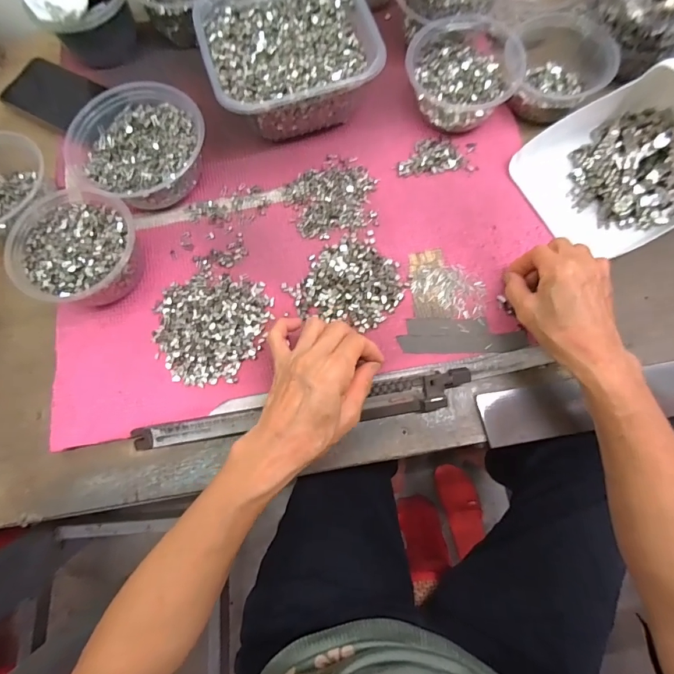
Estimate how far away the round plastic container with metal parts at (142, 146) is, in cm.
42.2
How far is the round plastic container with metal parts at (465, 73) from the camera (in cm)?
43.5
